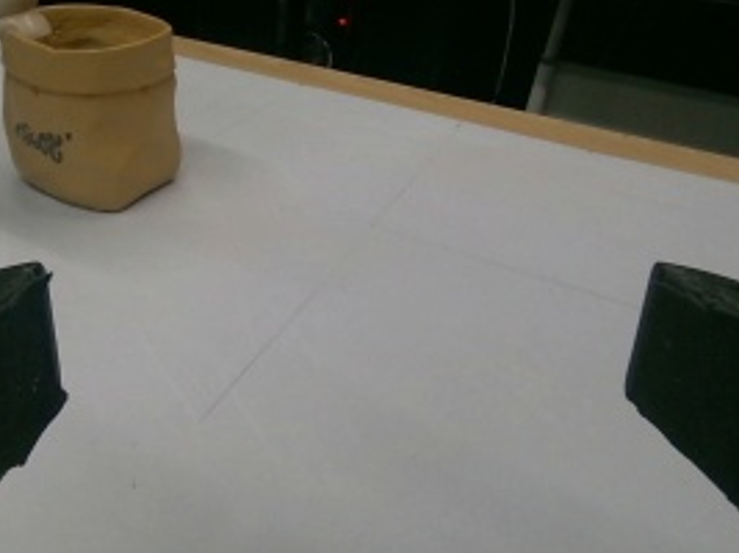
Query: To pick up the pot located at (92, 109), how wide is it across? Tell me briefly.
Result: It's about 7.8 cm across.
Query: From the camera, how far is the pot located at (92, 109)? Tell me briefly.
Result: Somewhere near 25.5 cm.
